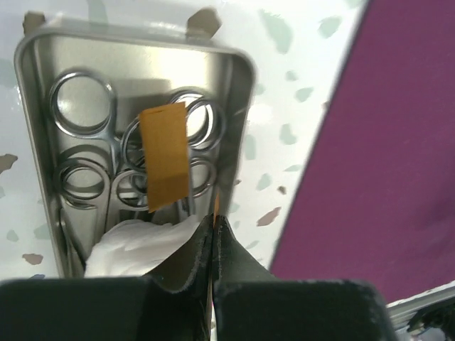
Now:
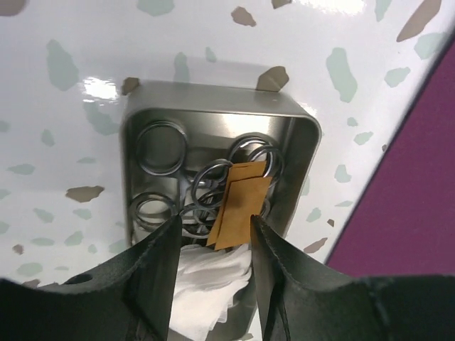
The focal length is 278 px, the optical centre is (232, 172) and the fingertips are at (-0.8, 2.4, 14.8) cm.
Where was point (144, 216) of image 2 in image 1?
[72, 189]
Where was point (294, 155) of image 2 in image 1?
[234, 108]
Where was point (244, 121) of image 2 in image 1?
[177, 68]
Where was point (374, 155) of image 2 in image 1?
[317, 113]
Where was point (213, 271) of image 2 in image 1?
[159, 244]
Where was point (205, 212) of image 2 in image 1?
[144, 179]
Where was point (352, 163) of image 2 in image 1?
[296, 122]
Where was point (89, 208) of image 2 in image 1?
[1, 183]
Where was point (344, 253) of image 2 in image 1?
[298, 224]
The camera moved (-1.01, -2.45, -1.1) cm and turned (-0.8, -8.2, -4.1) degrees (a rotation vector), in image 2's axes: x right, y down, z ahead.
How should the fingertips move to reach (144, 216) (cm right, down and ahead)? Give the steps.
Same point in image 1: (72, 189)
Lens distortion: small
With the camera's turn undone = (72, 189) rotated by (0.8, 8.2, 4.1) degrees = (121, 175)
Parallax in y = 175 − 216 = -41 px
Pixels from centre = 175 − 172 = 3 px
Depth = (focal length × move down − pixels from centre × move ahead) ÷ parallax = (278 × (-2.45) − 3 × (-1.1)) ÷ (-41) = (-681.1 − (-3.3)) ÷ (-41) = -677.8 ÷ (-41) = 16.5 cm
Right of the camera = (x − centre x) × depth ÷ focal length = (144 − 232) × 16.5 ÷ 278 = -5.2 cm
Down from the camera = (y − centre y) × depth ÷ focal length = (216 − 172) × 16.5 ÷ 278 = 2.6 cm
From the fingertips = (right, down, depth) − fingertips = (-5.2, 2.6, 16.5) − (-0.8, 2.4, 14.8) = (-4.4, 0.2, 1.7) cm
Would the fingertips close on that exact spot? maybe
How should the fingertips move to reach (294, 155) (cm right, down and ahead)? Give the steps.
Same point in image 1: (234, 108)
Lens distortion: small
With the camera's turn undone = (234, 108) rotated by (0.8, 8.2, 4.1) degrees = (279, 105)
Parallax in y = 105 − 155 = -50 px
Pixels from centre = 105 − 172 = -67 px
Depth = (focal length × move down − pixels from centre × move ahead) ÷ parallax = (278 × (-2.45) − (-67) × (-1.1)) ÷ (-50) = (-681.1 − 73.7) ÷ (-50) = -754.8 ÷ (-50) = 15.1 cm
Right of the camera = (x − centre x) × depth ÷ focal length = (294 − 232) × 15.1 ÷ 278 = 3.4 cm
Down from the camera = (y − centre y) × depth ÷ focal length = (155 − 172) × 15.1 ÷ 278 = -0.9 cm
From the fingertips = (right, down, depth) − fingertips = (3.4, -0.9, 15.1) − (-0.8, 2.4, 14.8) = (4.2, -3.3, 0.3) cm
Would the fingertips close on that exact spot? no
